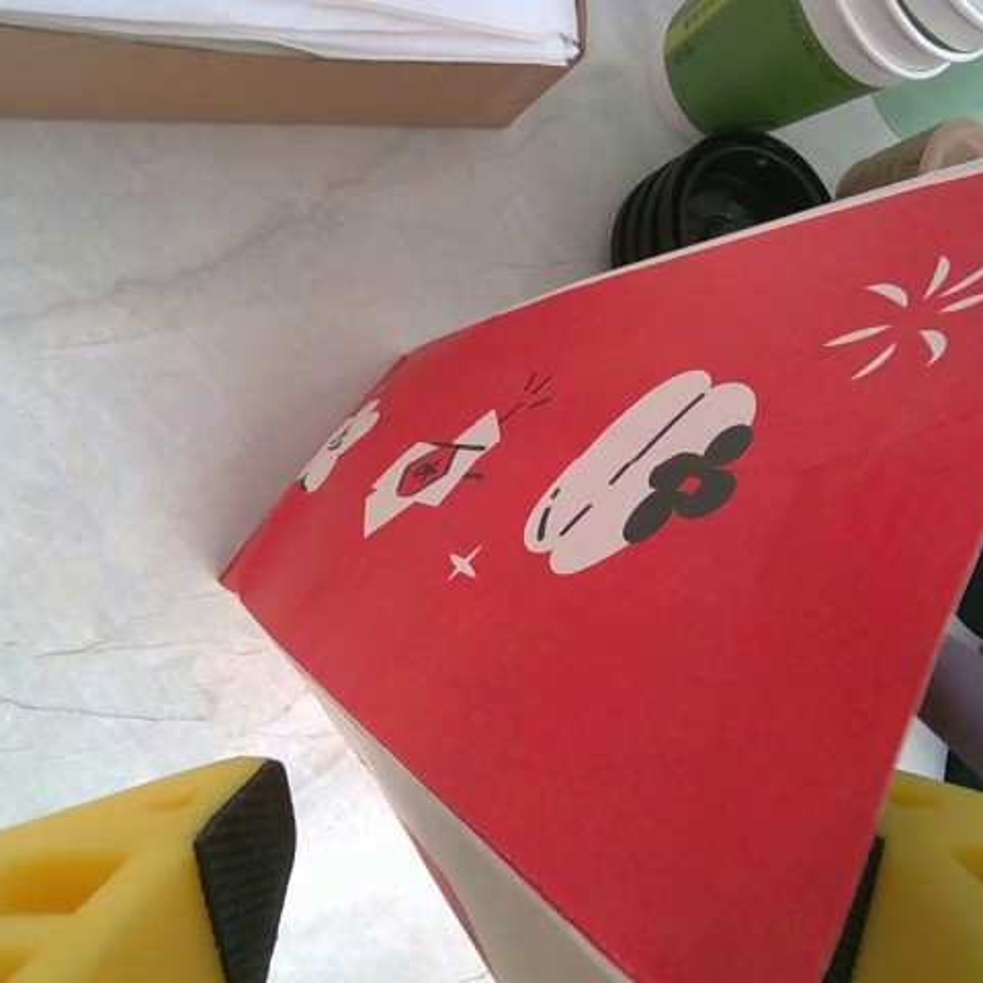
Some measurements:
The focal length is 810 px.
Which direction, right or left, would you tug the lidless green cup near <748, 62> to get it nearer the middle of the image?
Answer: left
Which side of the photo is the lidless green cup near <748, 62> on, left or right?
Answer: right
